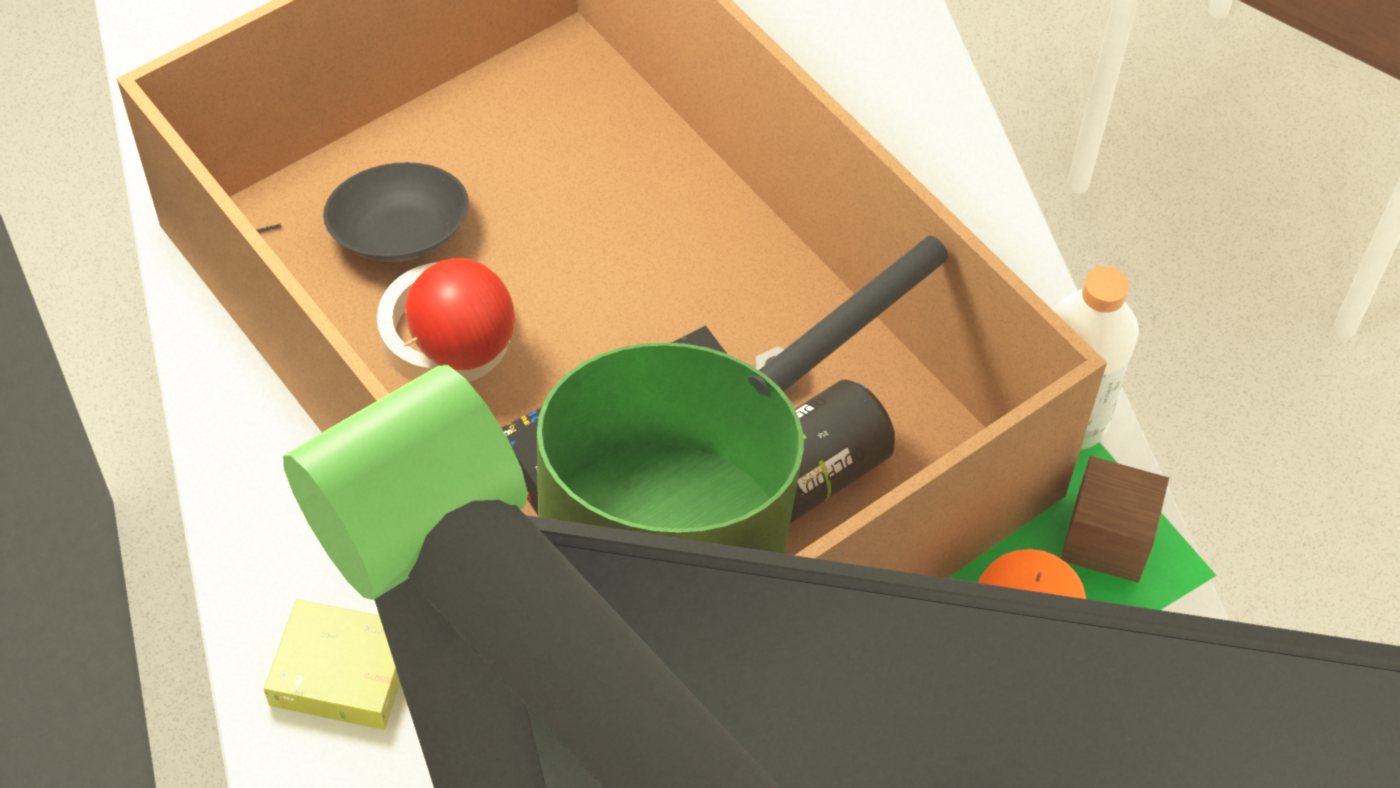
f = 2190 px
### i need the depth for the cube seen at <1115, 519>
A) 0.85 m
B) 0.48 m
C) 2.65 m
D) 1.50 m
D

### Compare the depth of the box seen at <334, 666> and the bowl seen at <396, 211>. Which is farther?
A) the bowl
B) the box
A

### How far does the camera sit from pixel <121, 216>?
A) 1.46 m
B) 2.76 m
B

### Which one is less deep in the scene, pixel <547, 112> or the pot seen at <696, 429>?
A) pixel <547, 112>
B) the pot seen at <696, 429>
B

